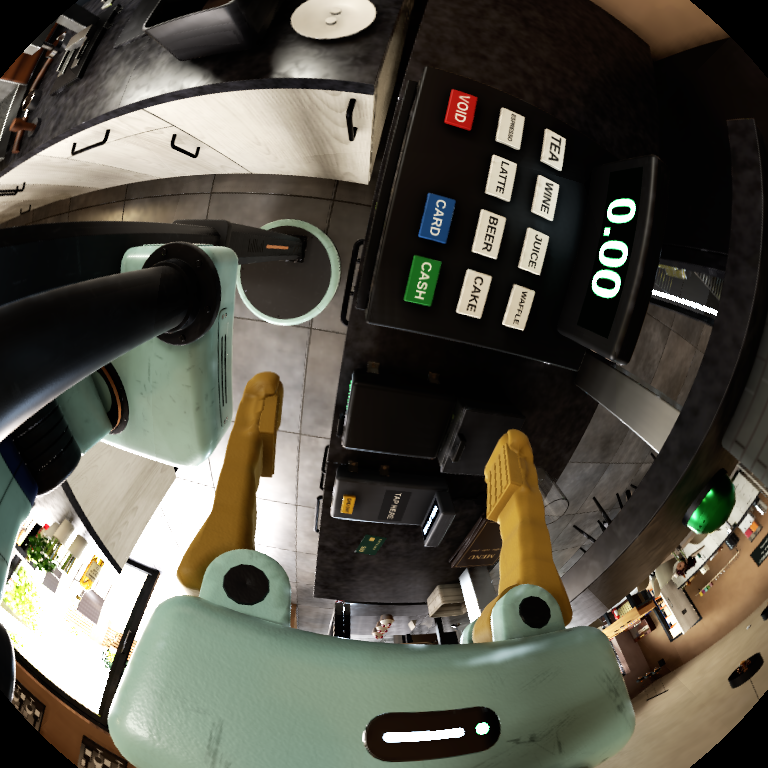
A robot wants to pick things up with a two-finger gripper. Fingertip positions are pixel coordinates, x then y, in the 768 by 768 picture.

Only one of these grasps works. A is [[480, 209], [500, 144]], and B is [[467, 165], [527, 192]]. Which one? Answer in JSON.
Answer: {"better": "B", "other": "blocked"}

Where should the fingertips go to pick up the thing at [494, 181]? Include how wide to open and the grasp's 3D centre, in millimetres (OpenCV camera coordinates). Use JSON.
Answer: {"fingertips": [[477, 170], [518, 186]], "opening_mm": 52, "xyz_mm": [127, -226, 254]}

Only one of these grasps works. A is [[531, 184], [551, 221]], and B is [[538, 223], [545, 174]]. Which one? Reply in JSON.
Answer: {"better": "B", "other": "slips"}

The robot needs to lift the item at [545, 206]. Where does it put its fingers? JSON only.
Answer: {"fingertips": [[524, 190], [559, 206]]}

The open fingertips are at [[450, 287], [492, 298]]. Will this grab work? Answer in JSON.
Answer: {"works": true}

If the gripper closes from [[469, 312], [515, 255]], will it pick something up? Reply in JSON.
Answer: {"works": false, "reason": "finger_hits_object"}

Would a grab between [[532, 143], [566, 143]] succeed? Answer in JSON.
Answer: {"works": true}

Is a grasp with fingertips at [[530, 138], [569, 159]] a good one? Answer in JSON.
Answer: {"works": true}

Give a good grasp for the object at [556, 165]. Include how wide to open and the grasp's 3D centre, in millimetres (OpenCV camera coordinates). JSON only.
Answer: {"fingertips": [[533, 142], [567, 160]], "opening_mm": 52, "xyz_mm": [199, -278, 235]}

